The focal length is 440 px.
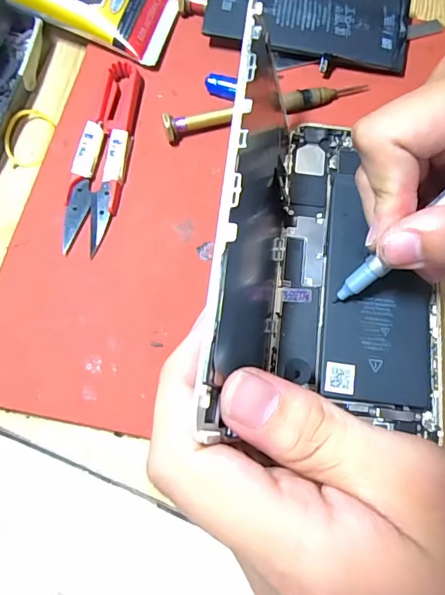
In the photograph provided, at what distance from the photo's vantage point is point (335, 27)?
226mm

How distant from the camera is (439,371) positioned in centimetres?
18.7

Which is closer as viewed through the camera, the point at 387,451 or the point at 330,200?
the point at 387,451

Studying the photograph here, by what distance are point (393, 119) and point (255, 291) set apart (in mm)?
93

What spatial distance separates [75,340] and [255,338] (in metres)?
0.08

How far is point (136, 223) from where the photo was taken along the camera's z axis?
0.21 metres

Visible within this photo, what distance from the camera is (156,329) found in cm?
20.1

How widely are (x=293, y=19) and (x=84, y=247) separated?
162 mm

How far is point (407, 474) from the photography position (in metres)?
0.12

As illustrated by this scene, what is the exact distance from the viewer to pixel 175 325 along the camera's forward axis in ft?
0.66

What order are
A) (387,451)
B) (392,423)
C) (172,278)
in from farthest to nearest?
(172,278)
(392,423)
(387,451)

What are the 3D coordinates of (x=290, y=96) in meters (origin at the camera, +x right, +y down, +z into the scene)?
(0.035, -0.103, 0.220)

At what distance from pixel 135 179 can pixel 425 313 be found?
0.503ft

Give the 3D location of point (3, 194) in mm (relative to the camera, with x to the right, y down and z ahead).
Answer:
(-111, -52, 230)

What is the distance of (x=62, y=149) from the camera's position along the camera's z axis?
22.5 centimetres

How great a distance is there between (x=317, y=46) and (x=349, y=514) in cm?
22.2

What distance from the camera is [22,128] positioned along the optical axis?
0.785 ft

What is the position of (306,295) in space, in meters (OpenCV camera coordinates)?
(0.038, -0.001, 0.197)

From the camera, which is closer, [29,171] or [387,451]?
[387,451]

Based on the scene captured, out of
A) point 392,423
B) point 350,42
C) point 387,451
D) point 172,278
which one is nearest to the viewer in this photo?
point 387,451

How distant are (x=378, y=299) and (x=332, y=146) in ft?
0.27

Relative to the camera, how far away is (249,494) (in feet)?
0.38

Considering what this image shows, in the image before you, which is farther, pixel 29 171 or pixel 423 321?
pixel 29 171
